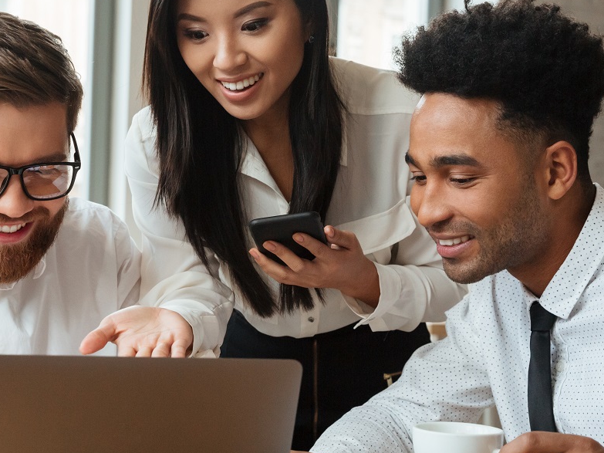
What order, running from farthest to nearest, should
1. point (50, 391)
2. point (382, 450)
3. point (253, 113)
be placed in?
point (253, 113) → point (382, 450) → point (50, 391)

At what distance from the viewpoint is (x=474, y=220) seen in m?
1.72

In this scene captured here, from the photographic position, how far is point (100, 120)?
14.4ft

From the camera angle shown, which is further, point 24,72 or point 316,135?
point 316,135

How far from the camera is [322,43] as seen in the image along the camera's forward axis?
2.30m

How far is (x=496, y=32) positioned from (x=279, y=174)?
78 centimetres

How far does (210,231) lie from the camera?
2.28m

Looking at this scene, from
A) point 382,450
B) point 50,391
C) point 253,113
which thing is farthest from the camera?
point 253,113

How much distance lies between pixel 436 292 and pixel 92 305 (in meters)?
0.74

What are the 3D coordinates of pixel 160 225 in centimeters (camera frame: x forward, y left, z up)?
(233, 32, 0)

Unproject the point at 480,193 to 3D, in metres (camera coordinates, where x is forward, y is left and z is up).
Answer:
(1.72, -0.29, 0.05)

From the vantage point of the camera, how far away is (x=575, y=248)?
64.7 inches

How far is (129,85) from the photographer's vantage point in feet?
13.9

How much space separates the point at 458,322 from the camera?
190 centimetres

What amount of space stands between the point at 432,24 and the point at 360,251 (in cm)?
54

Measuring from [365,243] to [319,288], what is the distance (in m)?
0.16

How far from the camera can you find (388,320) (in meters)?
2.27

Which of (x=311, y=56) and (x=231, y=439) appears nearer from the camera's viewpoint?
(x=231, y=439)

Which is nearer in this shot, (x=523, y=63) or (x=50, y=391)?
(x=50, y=391)

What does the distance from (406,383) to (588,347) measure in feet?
1.26

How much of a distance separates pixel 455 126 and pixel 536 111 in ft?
0.44

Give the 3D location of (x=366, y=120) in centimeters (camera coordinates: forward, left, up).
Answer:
(240, -15, 24)

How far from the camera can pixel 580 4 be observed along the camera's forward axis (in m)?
5.21
